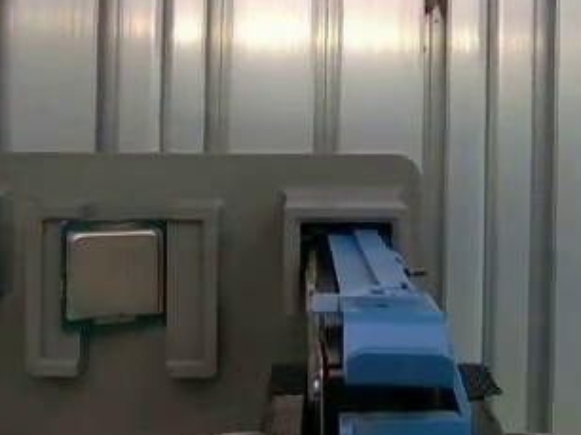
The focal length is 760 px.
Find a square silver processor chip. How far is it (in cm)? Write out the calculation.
Position in the image: (114, 261)
Opposite edges: (65, 274), (162, 274)
Apparent size = 162 − 65 = 97 px
Actual size ≈ 3.2 cm
Depth = focal length × actual size / apparent size = 760 × 3.2 / 97 = 25.1 cm
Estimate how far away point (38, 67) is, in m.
0.28
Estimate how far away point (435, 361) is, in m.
0.12
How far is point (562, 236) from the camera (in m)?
0.28
